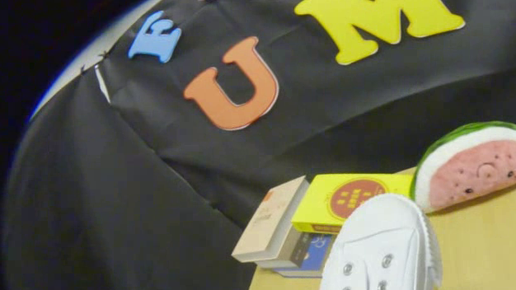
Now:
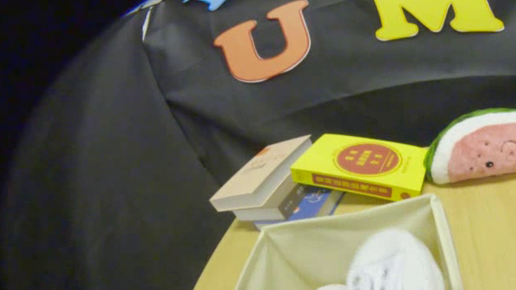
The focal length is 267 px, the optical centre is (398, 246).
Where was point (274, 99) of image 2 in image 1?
[264, 141]
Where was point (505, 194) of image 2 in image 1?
[490, 216]
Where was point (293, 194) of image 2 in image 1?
[300, 242]
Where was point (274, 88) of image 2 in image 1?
[260, 131]
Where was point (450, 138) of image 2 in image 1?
[426, 171]
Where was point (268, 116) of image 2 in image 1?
[263, 158]
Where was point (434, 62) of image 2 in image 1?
[404, 75]
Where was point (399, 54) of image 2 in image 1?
[367, 75]
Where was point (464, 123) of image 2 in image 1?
[436, 152]
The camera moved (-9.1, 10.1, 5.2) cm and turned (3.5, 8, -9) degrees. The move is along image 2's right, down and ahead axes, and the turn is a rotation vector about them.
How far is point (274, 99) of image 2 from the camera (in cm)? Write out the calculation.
In image 1: (264, 141)
Lens distortion: too large to triangulate
Depth ≈ 62.4 cm
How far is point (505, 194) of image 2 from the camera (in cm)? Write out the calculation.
In image 1: (490, 216)
Lens distortion: too large to triangulate
Depth ≈ 48.1 cm
